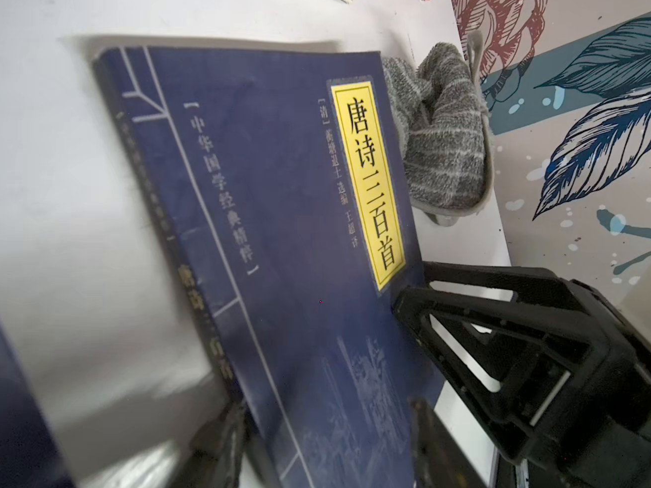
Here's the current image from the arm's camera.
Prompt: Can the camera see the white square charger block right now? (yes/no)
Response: no

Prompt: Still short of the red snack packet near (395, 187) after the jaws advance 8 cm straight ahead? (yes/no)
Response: I'd need a view that shows the red snack packet, and this one doesn't.

